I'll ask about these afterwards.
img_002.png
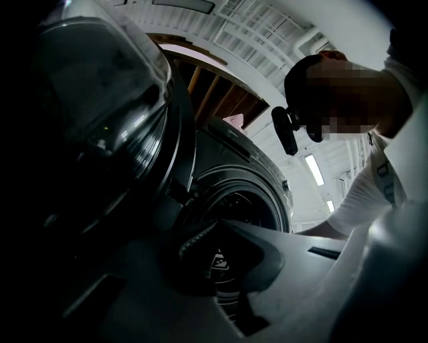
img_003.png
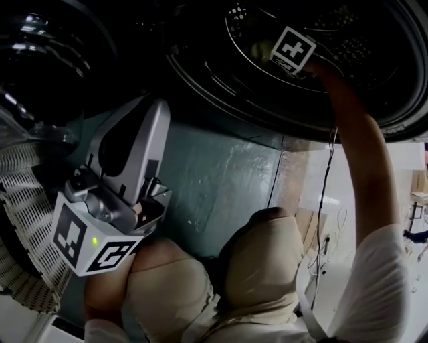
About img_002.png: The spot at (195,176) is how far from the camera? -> 9.5 inches
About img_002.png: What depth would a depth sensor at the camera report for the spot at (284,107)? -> 50.7 inches
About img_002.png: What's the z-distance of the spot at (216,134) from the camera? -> 12.7 inches
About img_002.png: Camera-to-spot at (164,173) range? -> 5.3 inches
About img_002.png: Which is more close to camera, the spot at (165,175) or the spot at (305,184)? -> the spot at (165,175)
